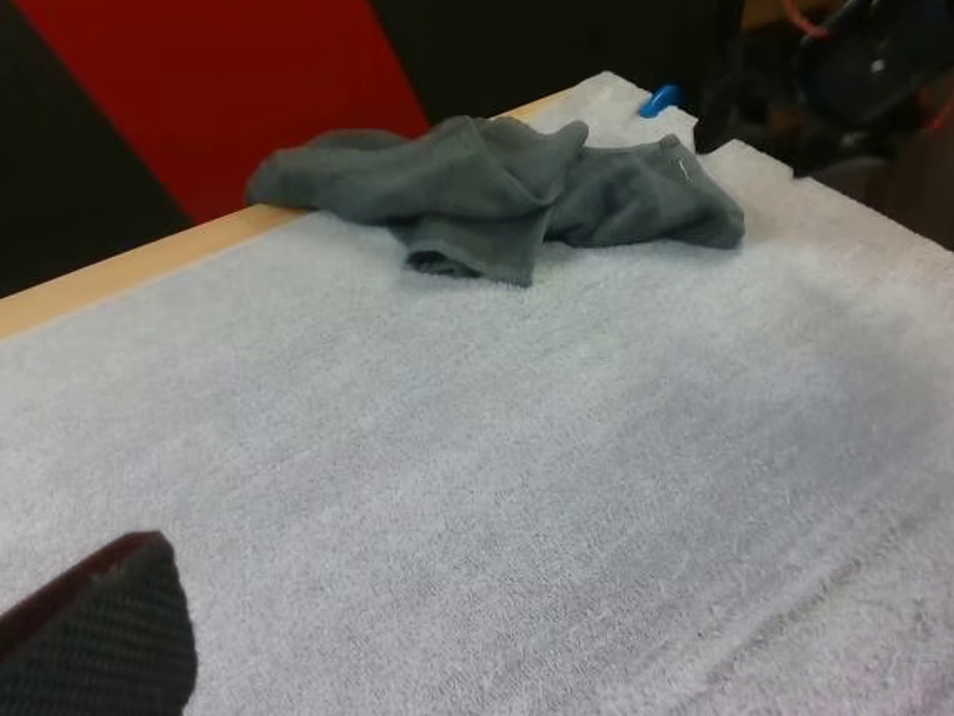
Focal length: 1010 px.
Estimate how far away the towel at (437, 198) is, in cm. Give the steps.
Actual span ~ 33.8 cm
Opposite edges: (249, 189), (740, 213)
Span in pixels = sqrt((740 - 249)**2 + (213 - 189)**2) = 492 px
Distance = focal length * actual span / span in pixels = 1010 * 33.8 / 492 = 69.4 cm
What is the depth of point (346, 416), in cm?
54.5
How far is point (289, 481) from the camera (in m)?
0.509
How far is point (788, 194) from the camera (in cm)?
74.2
